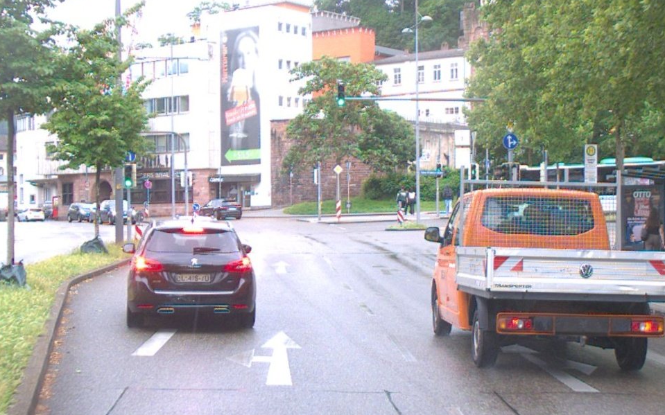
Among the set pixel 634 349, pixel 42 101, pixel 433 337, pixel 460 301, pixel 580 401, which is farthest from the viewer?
pixel 42 101

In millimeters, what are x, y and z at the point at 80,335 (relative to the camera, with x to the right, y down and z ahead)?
(-3286, 1595, 14573)

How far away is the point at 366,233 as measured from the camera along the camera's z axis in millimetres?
54568

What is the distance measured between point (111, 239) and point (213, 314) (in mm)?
24712

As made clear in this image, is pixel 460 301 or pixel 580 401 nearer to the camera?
pixel 580 401

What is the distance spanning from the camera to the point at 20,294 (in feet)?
51.4

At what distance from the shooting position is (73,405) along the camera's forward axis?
9.24m

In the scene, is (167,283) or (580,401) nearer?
(580,401)

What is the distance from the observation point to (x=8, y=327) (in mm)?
12081

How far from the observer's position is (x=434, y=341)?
14.7 m

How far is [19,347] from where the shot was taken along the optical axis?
10.8m

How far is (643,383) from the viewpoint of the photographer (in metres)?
11.1

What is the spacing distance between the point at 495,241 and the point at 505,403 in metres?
3.29

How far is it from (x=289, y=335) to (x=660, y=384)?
540 centimetres

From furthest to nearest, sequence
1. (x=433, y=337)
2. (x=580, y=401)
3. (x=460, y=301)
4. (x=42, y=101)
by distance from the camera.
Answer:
(x=42, y=101) > (x=433, y=337) > (x=460, y=301) > (x=580, y=401)

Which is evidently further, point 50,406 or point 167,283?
point 167,283

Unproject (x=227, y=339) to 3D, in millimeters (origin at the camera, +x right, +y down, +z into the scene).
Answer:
(-1343, 1617, 14378)

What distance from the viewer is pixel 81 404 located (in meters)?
9.33

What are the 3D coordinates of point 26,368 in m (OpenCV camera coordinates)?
(-2.80, 1.40, 10.25)

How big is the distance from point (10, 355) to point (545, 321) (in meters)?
5.13

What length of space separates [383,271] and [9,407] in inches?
917

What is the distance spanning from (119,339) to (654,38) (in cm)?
1539

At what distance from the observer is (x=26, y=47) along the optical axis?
1802 cm
